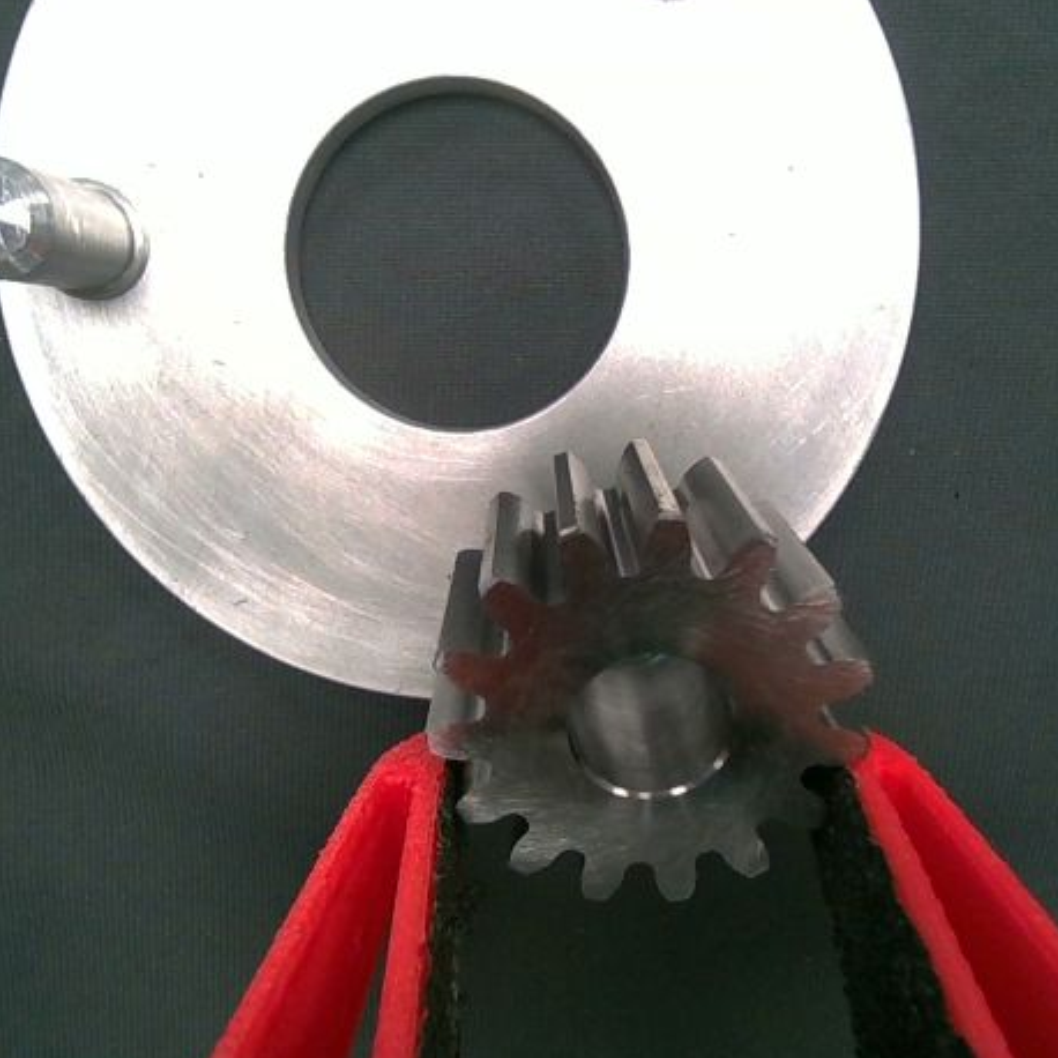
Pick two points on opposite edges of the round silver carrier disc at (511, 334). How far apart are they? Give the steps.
True size ≈ 13.7 cm
Endpoints: (10, 334), (904, 334)
Size in pixels = 904 − 10 = 894 px
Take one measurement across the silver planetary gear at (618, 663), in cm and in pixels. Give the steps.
True size ≈ 3.9 cm
Endpoints: (487, 538), (781, 819)
Size in pixels = √((781 − 487)² + (819 − 538)²) = 407 px
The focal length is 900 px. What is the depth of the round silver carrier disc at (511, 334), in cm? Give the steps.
Distance from the camera = focal length × true size ÷ size in pixels = 900 × 13.7 ÷ 894 = 13.8 cm
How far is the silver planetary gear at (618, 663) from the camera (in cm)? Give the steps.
Distance from the camera = focal length × true size ÷ size in pixels = 900 × 3.9 ÷ 407 = 8.6 cm
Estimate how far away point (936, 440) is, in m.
0.144
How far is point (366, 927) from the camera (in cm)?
7.9
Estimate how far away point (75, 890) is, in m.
0.158
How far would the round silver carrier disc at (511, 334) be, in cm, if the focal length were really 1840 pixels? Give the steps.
Distance from the camera = focal length × true size ÷ size in pixels = 1840 × 13.7 ÷ 894 = 28.2 cm
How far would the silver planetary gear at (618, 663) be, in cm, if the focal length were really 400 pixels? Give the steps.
Distance from the camera = focal length × true size ÷ size in pixels = 400 × 3.9 ÷ 407 = 3.8 cm
